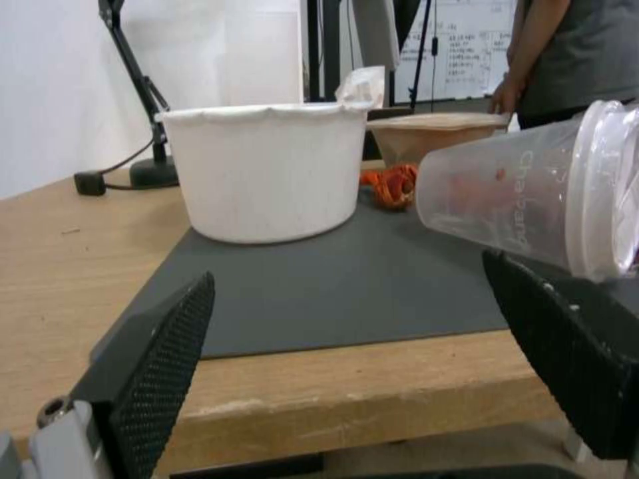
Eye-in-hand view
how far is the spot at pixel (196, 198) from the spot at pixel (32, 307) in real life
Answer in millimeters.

133 millimeters

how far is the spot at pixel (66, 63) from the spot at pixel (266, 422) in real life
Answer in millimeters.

792 millimeters

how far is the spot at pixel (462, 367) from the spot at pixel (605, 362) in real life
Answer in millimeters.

96 millimeters

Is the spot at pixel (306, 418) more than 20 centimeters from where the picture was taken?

No

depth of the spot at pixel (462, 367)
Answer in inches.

6.3 inches

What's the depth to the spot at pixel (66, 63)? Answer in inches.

26.1 inches

